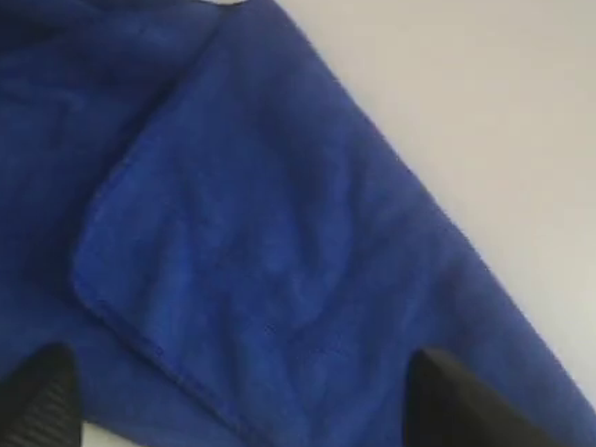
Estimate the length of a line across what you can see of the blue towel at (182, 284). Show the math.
Real size ~ 16.9 cm
Edge pixels: (115, 431), (299, 32)
Apparent size = sqrt((299 - 115)**2 + (431 - 32)**2) = 439 px
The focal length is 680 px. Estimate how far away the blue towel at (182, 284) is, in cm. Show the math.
Depth = focal length * real size / apparent size = 680 * 16.9 / 439 = 26.2 cm
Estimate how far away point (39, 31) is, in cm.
27.2
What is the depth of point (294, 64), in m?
0.275
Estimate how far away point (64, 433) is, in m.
0.108
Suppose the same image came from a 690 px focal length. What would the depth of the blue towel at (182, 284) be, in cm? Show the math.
Depth = focal length * real size / apparent size = 690 * 16.9 / 439 = 26.6 cm
